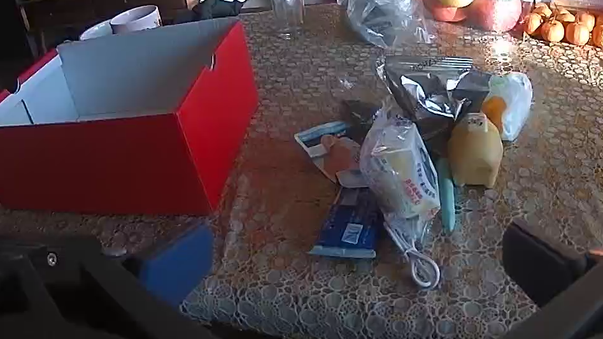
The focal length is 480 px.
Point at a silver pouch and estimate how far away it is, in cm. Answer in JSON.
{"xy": [425, 93], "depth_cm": 45.8}
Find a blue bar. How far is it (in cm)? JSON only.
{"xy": [349, 230], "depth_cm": 35.9}
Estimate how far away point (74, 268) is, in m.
0.08
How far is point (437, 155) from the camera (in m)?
0.45
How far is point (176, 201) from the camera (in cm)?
39.4
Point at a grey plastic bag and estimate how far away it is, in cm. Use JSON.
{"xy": [381, 7], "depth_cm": 67.0}
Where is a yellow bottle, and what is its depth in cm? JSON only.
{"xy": [476, 151], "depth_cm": 39.3}
